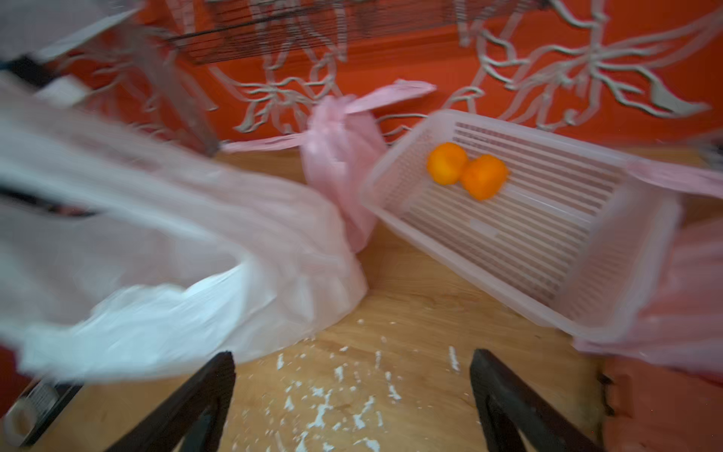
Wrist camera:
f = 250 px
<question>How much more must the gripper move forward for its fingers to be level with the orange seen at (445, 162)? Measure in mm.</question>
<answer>401 millimetres.</answer>
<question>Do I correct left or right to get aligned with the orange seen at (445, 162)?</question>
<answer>Right.</answer>
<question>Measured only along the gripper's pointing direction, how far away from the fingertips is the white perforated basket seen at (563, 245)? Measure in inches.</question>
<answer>10.9 inches.</answer>
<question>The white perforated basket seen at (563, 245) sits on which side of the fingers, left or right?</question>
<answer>Right.</answer>
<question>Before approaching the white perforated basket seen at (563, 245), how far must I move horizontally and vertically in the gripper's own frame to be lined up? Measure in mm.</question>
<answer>Right by 324 millimetres, down by 121 millimetres.</answer>
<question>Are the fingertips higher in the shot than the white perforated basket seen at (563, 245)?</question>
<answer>No.</answer>
